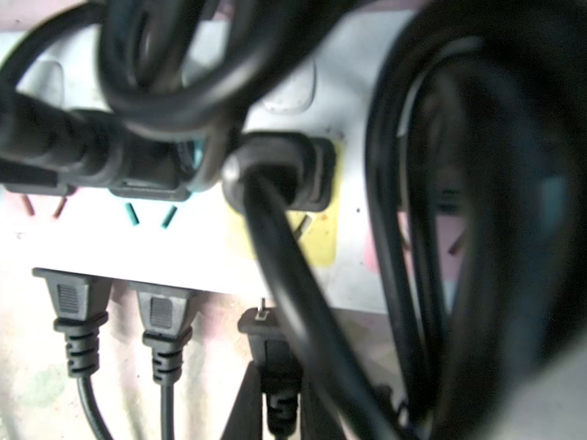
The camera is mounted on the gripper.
What distance separates point [222, 227] from the power strip at [186, 248] in centimeters? Number only.
1.5
Where along the depth axis is the black plug at [268, 334], counting from the camera in centimeters? Number only.
8.1
For this image, determine the depth of the power strip at [186, 248]. [centimeters] Number only.
8.3
what is distance between the black plug at [268, 334] and point [315, 403]
[centimeters] Number only.
2.2
how far is it point [95, 253] to point [9, 70]
[centimeters] Number only.
6.4
Roughly how far is point [21, 205] from point [74, 296] in the actual scene in centimeters? Number only.
3.7
Check whether the distance from the camera to point [9, 70] is below 6 cm. Return a boolean.
false
How far away does point [95, 253] sit from the point where this was shot in centimeters? Number only.
8.5
